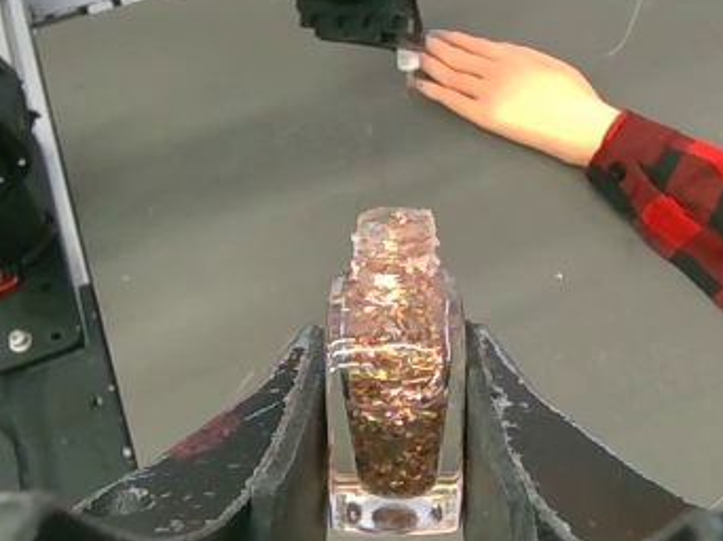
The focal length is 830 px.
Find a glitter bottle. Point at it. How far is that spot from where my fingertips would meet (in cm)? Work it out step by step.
Where the fingertips would meet: at (401, 343), depth ≈ 14.9 cm
Glitter bottle: at (396, 320), depth ≈ 12.1 cm
Ahead = object depth - fingertip depth = 12.1 - 14.9 = -2.8 cm
Right of the fingertips ≈ 0.0 cm
Down from the fingertips ≈ -0.7 cm
Distance = √(ahead² + right² + down²) = √((-2.8)² + 0.0² + (-0.7)²) = 2.9 cm
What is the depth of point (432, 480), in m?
0.130
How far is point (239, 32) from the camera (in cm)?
69.7
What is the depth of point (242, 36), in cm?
69.3
